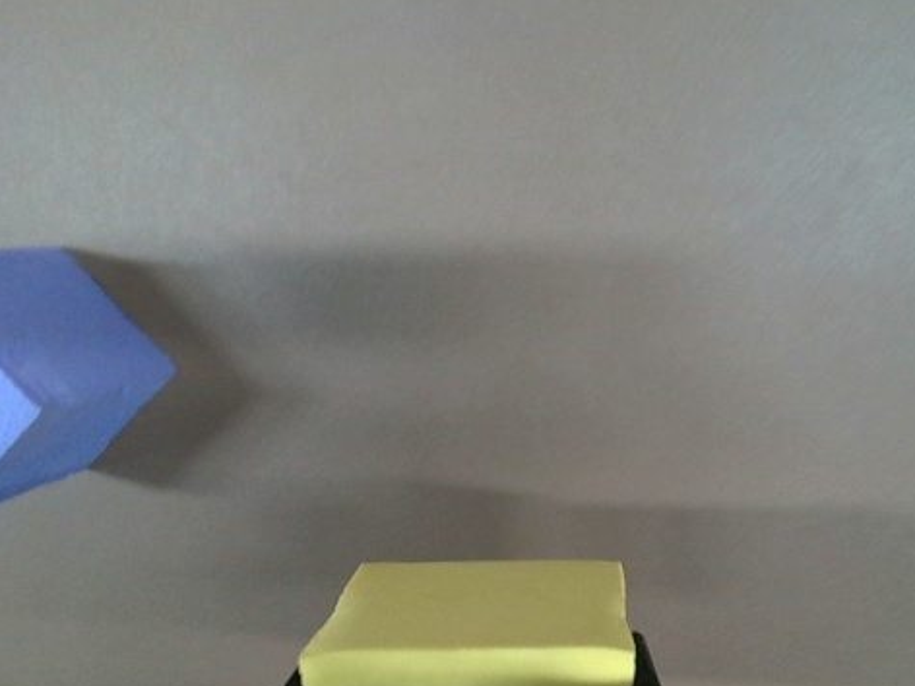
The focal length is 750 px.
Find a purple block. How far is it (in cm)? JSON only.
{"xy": [28, 369], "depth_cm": 21.5}
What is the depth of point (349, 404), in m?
0.26
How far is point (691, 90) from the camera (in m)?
0.22
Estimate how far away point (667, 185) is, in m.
0.23
